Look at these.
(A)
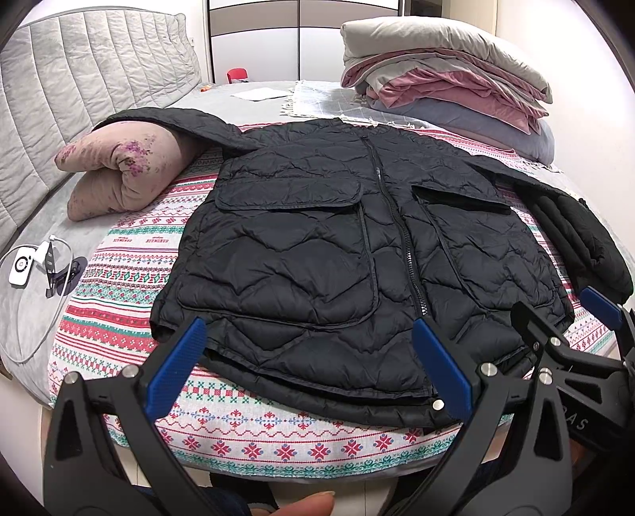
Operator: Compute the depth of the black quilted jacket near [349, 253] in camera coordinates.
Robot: around 0.269m
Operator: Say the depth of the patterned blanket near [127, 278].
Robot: around 0.269m
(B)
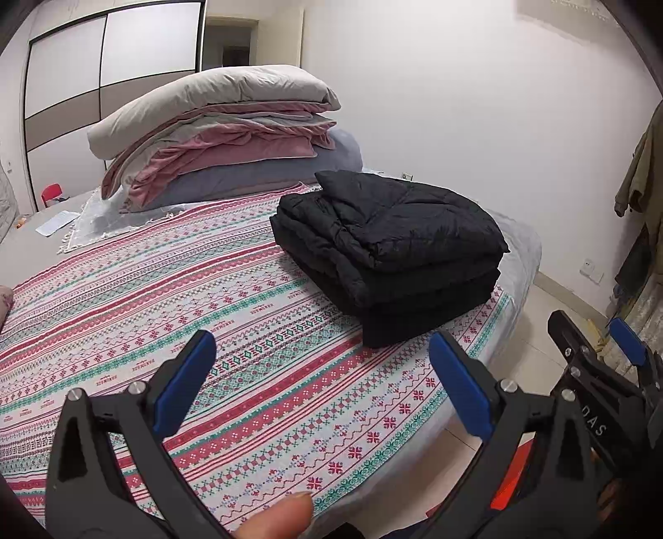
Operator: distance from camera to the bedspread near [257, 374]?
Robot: around 0.279m
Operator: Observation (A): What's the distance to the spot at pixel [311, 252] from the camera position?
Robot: around 0.259m
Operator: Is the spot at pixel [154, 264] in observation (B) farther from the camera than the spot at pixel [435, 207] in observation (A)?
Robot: yes
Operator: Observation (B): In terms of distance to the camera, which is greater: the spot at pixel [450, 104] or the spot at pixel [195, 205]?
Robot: the spot at pixel [450, 104]
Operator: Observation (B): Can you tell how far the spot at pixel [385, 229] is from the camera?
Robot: around 0.270m
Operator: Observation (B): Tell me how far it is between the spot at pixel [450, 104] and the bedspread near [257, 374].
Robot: around 1.771m
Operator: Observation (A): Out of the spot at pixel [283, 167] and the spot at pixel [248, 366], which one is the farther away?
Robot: the spot at pixel [283, 167]
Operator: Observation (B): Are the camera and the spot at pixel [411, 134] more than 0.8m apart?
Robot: yes
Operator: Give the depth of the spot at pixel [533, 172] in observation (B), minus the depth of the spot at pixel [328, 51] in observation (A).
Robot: -0.460m
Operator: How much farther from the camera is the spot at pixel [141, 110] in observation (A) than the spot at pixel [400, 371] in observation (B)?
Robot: 0.065m
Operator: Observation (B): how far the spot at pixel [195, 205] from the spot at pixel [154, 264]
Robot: around 0.299m
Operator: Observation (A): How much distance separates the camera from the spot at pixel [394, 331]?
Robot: around 0.209m
